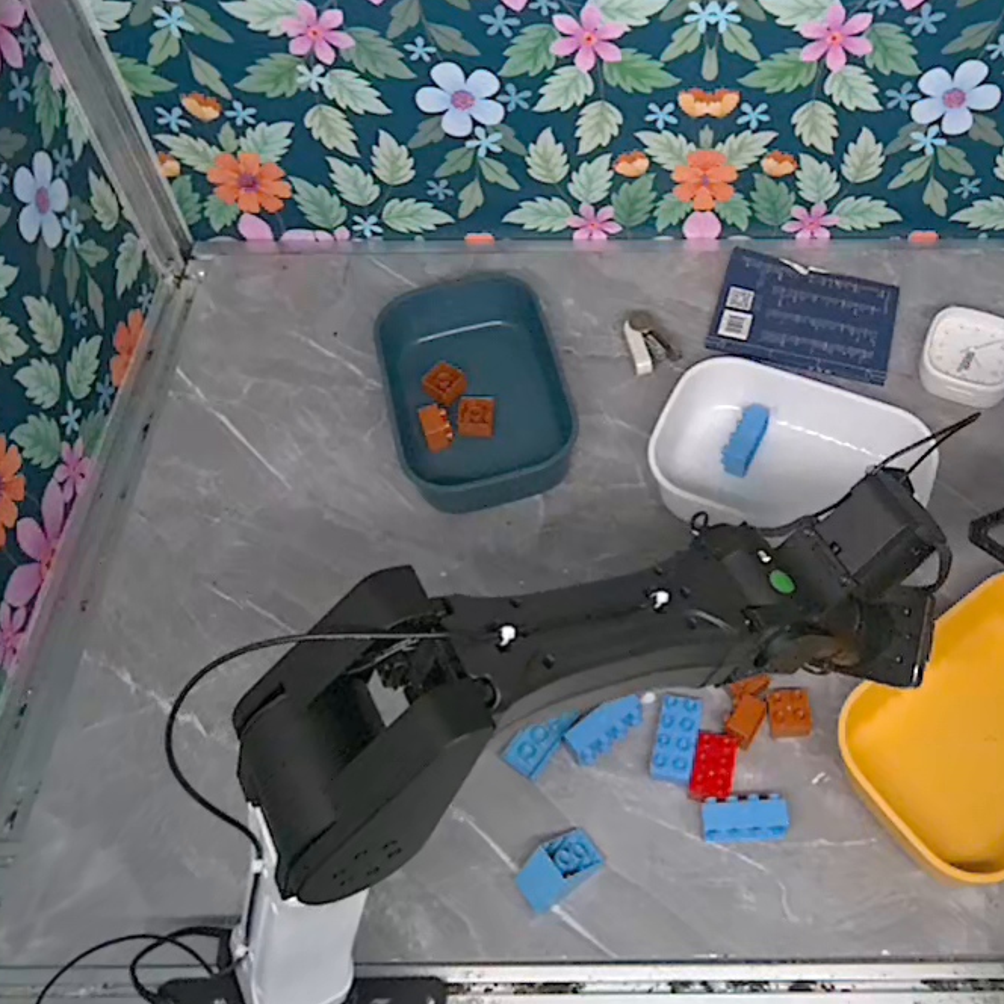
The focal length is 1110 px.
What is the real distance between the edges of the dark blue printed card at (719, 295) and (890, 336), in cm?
18.1
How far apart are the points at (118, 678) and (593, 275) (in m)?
0.590
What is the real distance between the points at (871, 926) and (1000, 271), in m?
0.690
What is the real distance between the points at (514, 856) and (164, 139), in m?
0.788
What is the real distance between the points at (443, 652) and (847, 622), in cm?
29.8
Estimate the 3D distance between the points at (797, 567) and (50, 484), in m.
0.750
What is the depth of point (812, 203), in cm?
121.8
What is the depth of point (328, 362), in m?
1.124
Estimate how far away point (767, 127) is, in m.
1.140
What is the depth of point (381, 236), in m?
1.248
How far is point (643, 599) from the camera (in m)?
0.562
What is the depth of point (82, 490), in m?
1.081
